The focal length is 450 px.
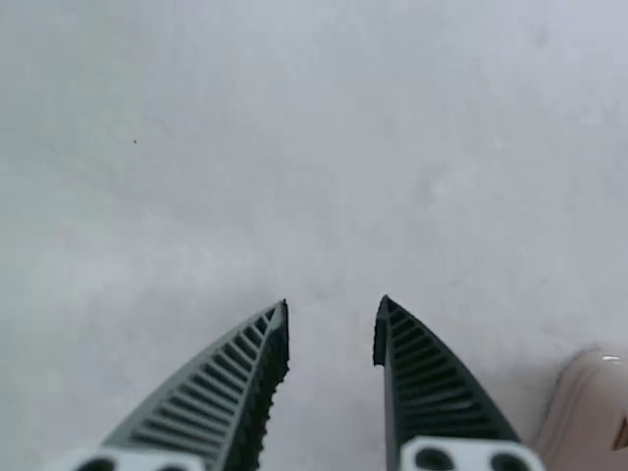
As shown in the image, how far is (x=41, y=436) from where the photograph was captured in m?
0.152

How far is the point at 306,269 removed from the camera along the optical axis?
0.490 ft

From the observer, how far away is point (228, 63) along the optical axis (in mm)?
138

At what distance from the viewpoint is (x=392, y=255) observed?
151 mm

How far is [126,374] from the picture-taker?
15.0cm

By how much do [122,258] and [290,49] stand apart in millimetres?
85

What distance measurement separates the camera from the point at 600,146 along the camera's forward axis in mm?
151

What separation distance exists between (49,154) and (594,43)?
0.178 metres

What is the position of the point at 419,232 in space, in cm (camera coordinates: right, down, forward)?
(3.9, 0.1, 15.1)

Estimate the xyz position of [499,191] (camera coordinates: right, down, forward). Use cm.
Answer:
(6.6, -1.3, 15.1)

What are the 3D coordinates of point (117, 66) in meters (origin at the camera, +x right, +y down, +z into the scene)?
(-0.056, -0.049, 0.135)

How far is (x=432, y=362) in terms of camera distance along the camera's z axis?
10.4 centimetres

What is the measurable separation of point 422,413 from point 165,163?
4.01 inches

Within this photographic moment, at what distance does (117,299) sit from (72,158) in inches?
1.84

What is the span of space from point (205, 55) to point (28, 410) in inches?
5.12

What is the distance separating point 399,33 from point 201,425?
12.4cm

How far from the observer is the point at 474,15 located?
0.142m

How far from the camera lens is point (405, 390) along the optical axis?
97 mm
